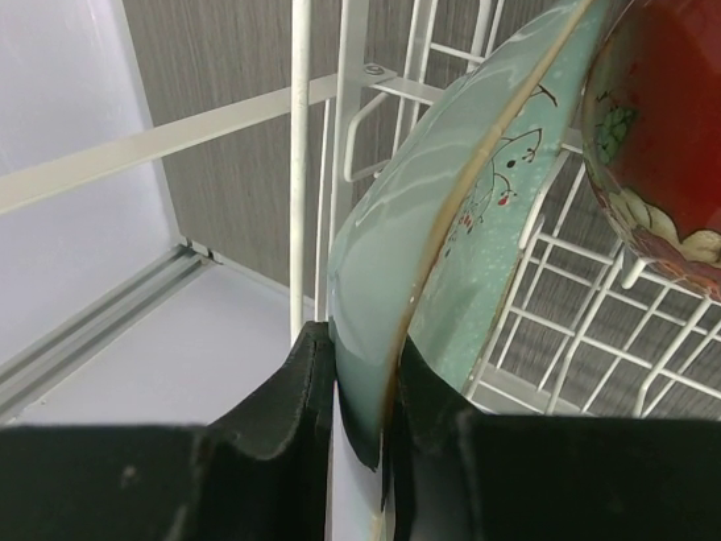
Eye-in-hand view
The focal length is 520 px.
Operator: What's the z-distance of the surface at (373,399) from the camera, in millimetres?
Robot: About 109 mm
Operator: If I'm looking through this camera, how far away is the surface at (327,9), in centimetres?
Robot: About 28.6 cm
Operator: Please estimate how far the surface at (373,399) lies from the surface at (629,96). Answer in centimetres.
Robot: About 9.4 cm
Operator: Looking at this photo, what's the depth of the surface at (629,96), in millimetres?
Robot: About 122 mm
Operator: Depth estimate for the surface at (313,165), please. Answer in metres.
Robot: About 0.359 m
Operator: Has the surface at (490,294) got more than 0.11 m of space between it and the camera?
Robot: Yep
